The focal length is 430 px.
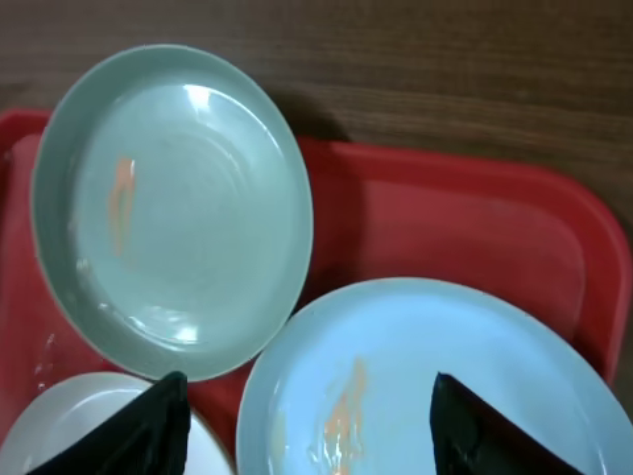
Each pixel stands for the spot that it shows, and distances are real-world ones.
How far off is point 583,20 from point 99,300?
0.309 metres

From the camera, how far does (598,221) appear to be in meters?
0.187

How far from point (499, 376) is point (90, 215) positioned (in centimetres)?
25.2

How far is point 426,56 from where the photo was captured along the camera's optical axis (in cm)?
22.5

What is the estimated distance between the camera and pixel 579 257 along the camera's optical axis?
0.652 ft

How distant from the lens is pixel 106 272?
0.269 meters

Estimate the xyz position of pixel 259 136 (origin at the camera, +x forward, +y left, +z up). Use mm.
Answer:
(219, 29, 52)

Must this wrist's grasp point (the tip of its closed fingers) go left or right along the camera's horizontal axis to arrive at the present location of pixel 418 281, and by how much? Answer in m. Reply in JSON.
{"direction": "right", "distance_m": 0.049}

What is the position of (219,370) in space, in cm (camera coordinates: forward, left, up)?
(22.9, 5.2, -7.1)

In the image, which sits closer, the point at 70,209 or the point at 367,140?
the point at 367,140

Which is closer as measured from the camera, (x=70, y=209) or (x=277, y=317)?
(x=277, y=317)

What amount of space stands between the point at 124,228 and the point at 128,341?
0.069 m

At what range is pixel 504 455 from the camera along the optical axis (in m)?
0.061

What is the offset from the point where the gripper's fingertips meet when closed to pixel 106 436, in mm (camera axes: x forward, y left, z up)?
(-31, 30, 4)

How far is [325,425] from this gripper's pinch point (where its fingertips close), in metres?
0.152

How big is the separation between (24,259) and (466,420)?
322 mm

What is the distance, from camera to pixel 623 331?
18.0 cm

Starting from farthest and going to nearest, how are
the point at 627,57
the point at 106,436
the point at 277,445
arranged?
the point at 277,445 → the point at 627,57 → the point at 106,436

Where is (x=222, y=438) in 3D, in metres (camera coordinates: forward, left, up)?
(0.251, 0.056, -0.118)

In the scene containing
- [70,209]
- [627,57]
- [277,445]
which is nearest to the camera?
[627,57]

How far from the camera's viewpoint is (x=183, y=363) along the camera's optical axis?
0.243 meters

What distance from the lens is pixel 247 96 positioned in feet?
0.685

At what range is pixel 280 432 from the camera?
9.29 inches

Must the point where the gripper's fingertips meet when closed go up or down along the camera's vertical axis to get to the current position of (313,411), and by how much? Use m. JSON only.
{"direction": "down", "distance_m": 0.060}

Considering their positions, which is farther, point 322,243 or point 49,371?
point 49,371

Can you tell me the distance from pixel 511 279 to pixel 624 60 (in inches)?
4.51

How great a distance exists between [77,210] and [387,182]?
196 millimetres
